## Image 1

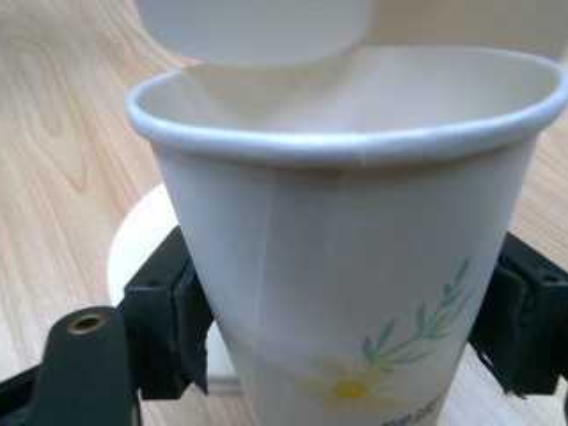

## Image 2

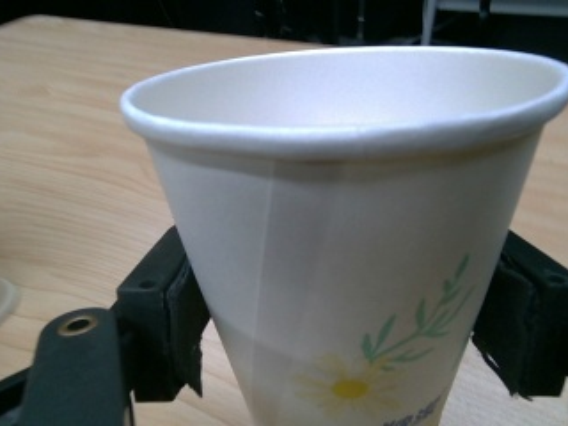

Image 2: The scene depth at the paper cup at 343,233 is 4.8 centimeters.
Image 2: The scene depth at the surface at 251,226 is 5.0 centimeters.
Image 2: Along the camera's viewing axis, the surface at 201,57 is 42.4 centimeters out.
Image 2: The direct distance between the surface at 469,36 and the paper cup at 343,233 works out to 219.3 centimeters.
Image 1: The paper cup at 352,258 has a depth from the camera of 4.9 centimeters.
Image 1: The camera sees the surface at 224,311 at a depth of 6.8 centimeters.
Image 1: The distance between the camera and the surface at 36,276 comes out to 15.9 centimeters.
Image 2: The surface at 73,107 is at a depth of 36.2 centimeters.
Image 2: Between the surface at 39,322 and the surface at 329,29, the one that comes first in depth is the surface at 39,322.
